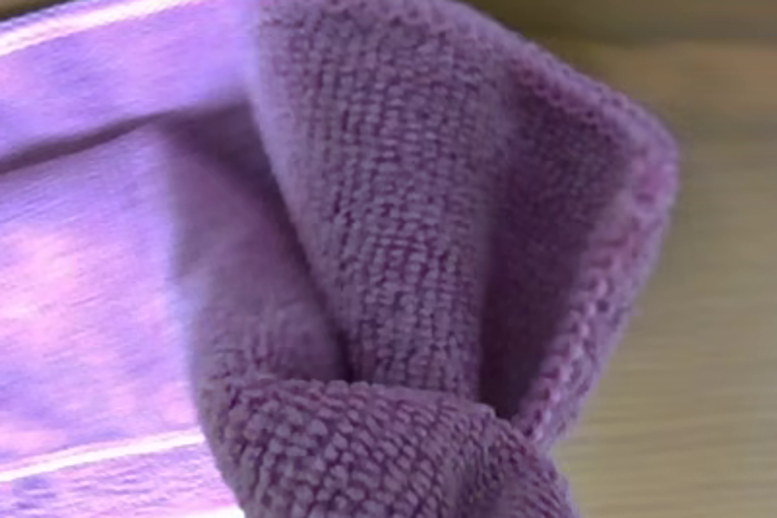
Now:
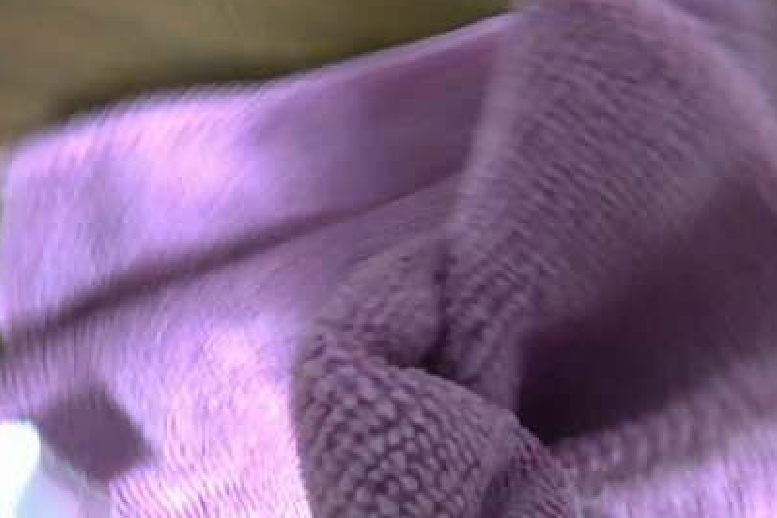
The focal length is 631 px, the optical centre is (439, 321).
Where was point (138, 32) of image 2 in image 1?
out of view
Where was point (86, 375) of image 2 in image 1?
out of view
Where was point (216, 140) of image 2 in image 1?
out of view
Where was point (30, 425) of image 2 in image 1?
out of view
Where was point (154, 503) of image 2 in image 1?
out of view
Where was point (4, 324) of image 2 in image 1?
out of view
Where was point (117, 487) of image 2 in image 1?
out of view
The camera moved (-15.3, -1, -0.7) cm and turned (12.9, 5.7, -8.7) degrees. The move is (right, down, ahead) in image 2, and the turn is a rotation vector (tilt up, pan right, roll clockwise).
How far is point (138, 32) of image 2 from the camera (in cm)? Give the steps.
Match in image 1: out of view, so can't triangulate
Depth by eye ≈ 12.2 cm
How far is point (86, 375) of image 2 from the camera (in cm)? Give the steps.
Match in image 1: out of view, so can't triangulate
Depth by eye ≈ 12.9 cm
